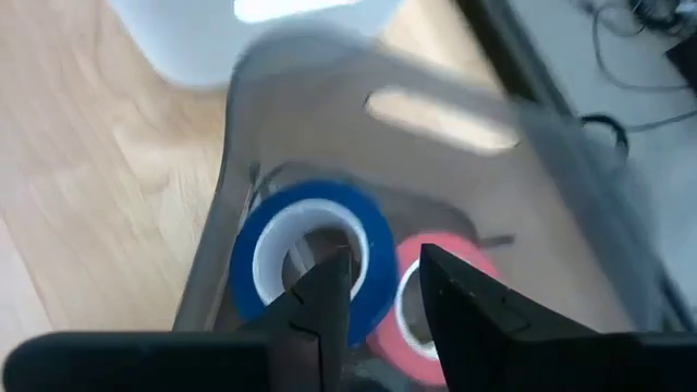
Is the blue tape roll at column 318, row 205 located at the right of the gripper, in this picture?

No

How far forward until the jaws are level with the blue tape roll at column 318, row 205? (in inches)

1.0 in

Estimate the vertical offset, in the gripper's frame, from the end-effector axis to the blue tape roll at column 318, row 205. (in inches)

0.3 in up

